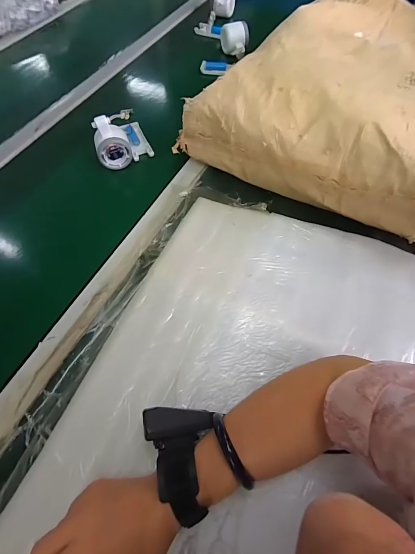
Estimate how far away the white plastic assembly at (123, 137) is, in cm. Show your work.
Edges: (102, 115), (124, 168)
True span ≈ 10.4 cm
Span in pixels = sqrt((124 - 102)^2 + (168 - 115)^2) = 57 px
Focal length ≈ 300 px
Distance = focal length * true span / span in pixels = 300 * 10.4 / 57 = 54.7 cm
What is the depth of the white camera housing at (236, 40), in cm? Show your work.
Edges: (238, 21), (238, 59)
True span ≈ 9.1 cm
Span in pixels = 59 - 21 = 38 px
Distance = focal length * true span / span in pixels = 300 * 9.1 / 38 = 71.8 cm
